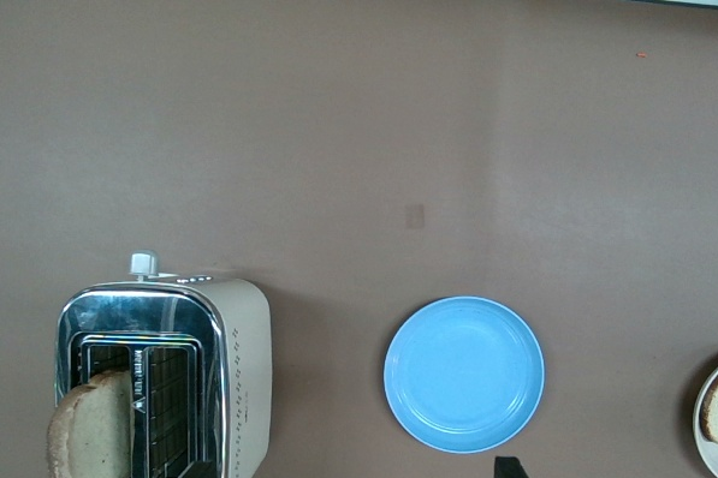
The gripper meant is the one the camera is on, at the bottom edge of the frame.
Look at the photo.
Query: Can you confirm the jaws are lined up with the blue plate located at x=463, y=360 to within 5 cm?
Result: no
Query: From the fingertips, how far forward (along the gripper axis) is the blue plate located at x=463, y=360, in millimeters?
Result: Looks like 423 mm.
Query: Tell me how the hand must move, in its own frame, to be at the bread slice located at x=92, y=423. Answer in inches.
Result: Shift 9.6 in left, 2.7 in down and 8.8 in forward.
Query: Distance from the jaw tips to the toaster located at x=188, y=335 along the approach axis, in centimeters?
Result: Estimated 24.5 cm.
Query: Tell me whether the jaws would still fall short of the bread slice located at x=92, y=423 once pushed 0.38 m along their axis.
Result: no
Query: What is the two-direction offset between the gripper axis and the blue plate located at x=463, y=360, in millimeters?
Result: The sideways and vertical offset from the gripper's axis to the blue plate located at x=463, y=360 is 104 mm right and 61 mm down.
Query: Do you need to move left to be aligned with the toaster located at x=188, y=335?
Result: yes
